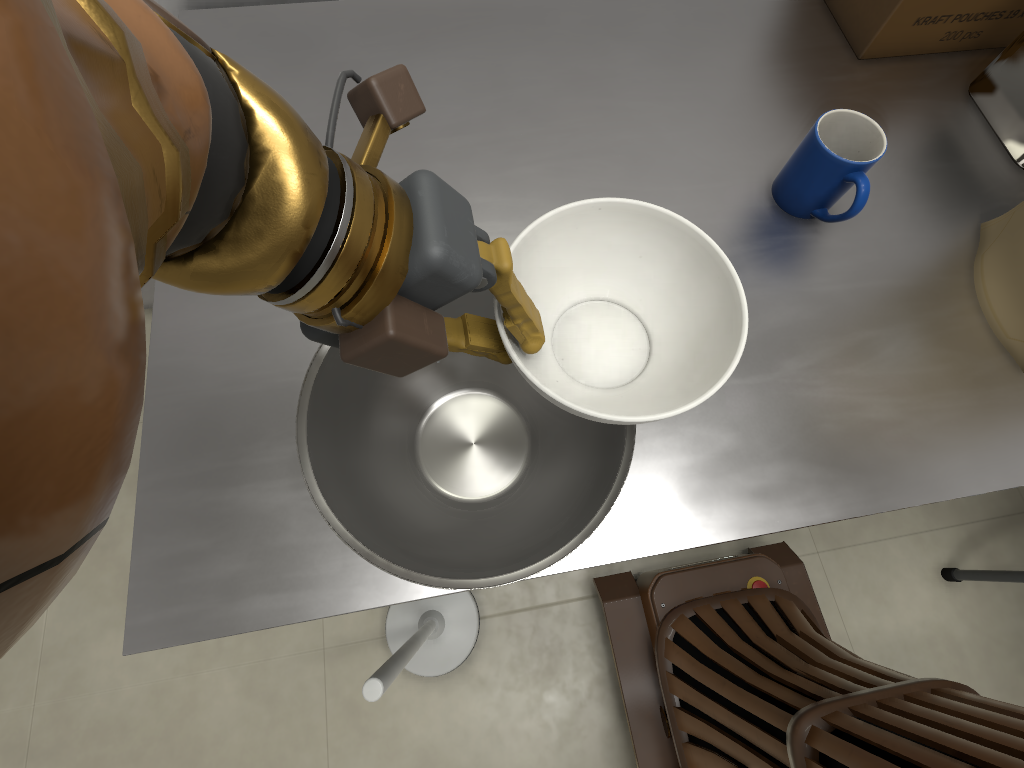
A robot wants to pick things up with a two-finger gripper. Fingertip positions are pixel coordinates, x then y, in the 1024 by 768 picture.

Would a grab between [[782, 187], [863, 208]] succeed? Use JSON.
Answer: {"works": false, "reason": "off_balance"}

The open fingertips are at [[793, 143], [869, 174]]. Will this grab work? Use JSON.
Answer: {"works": true}

